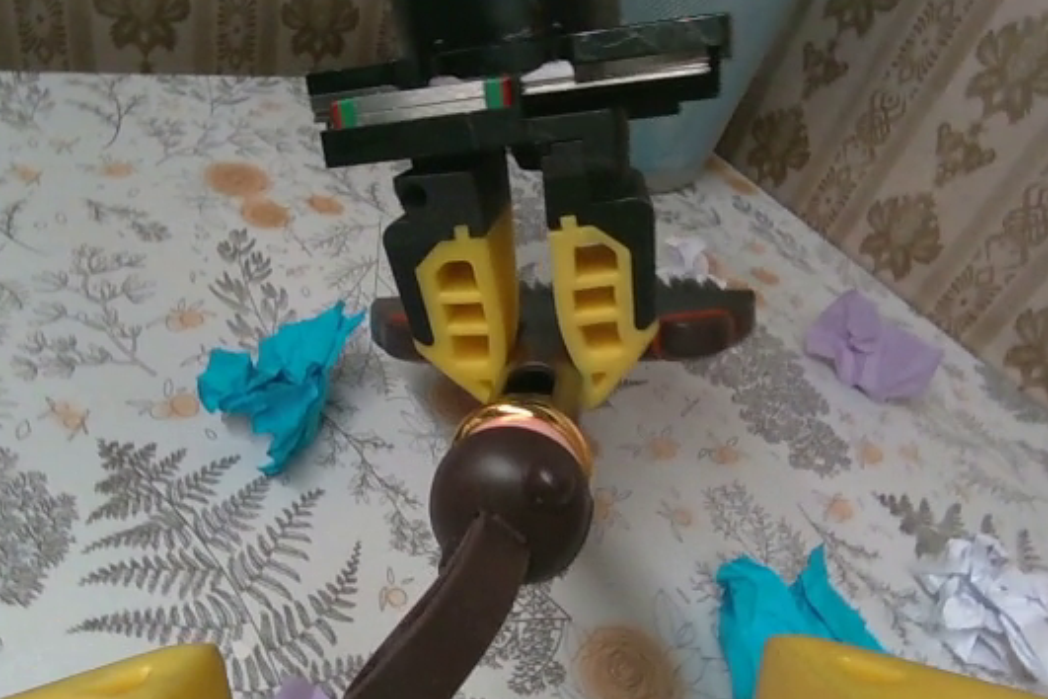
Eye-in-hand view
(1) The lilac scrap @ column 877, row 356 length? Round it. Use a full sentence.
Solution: The length of the lilac scrap @ column 877, row 356 is about 8 centimetres.
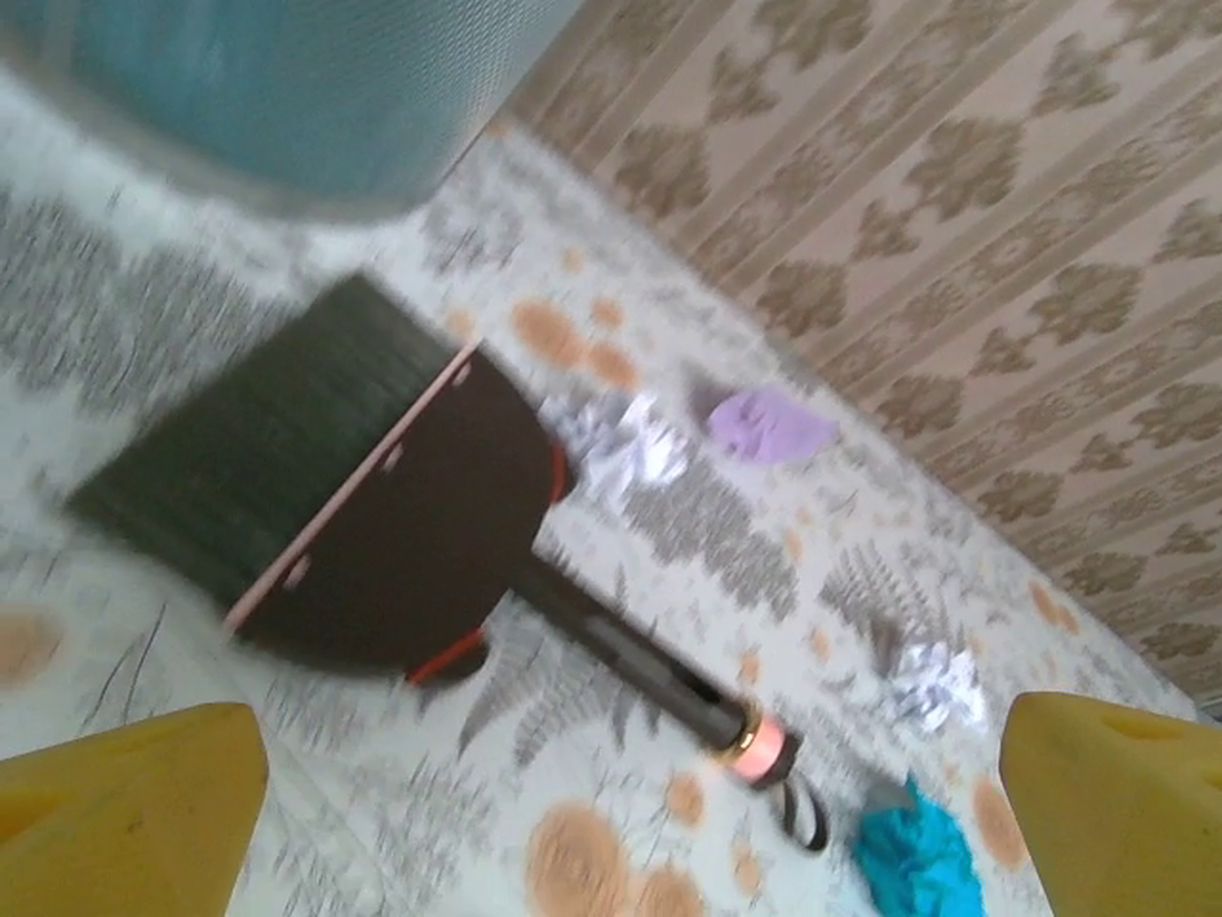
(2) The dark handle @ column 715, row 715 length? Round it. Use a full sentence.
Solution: The length of the dark handle @ column 715, row 715 is about 11 centimetres.
